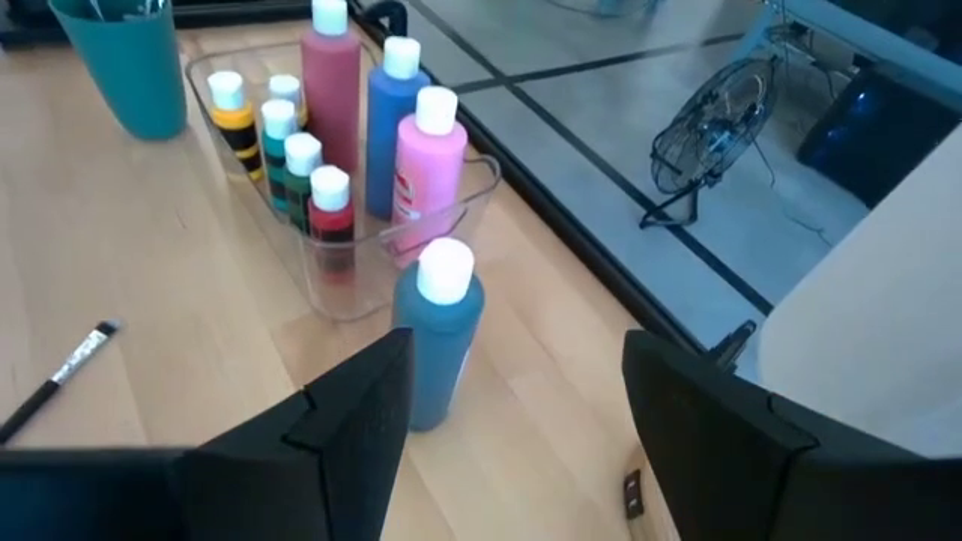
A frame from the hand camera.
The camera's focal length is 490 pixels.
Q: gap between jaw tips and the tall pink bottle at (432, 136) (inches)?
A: 10.1 inches.
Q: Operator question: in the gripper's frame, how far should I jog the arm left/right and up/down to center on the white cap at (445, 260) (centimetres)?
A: Left: 2.7 centimetres and down: 2.6 centimetres.
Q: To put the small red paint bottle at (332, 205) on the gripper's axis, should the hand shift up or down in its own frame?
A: Down.
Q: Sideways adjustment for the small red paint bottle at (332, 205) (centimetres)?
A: Left: 11.7 centimetres.
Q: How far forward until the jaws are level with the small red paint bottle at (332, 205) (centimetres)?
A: 25.4 centimetres.
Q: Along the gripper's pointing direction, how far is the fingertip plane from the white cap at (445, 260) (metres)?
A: 0.131 metres.
